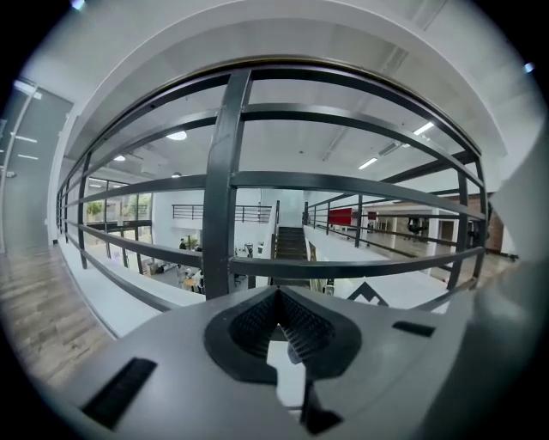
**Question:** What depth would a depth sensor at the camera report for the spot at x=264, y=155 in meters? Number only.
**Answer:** 6.23

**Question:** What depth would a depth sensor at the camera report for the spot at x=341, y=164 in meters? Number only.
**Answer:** 6.24

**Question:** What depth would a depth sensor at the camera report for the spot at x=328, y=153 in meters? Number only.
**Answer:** 5.40

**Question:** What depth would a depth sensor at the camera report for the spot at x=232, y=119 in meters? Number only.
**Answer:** 0.22

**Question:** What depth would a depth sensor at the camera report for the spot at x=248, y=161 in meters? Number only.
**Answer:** 6.30

